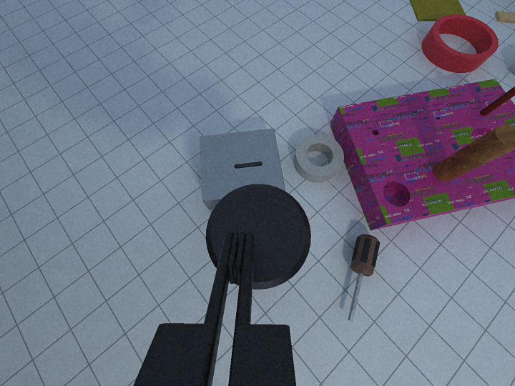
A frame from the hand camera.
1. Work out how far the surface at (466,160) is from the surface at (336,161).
around 116 millimetres
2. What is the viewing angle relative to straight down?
around 20 deg
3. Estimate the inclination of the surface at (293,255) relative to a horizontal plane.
around 0 deg
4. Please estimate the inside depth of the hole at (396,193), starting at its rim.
around 14 millimetres
